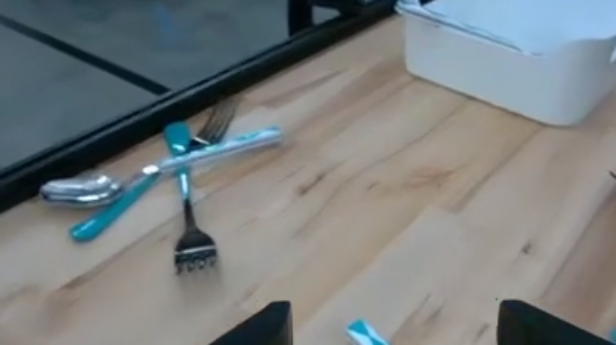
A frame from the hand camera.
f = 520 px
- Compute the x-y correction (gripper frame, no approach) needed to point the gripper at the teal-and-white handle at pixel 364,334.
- left: 0.1 in, then down: 3.4 in
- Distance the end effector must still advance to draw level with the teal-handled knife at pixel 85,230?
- ~8.9 in
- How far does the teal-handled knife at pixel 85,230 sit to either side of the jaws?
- left: 7.3 in
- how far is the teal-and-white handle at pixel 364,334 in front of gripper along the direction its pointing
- ~5.5 in
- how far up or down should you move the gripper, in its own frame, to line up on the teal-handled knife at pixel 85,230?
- down: 2.3 in
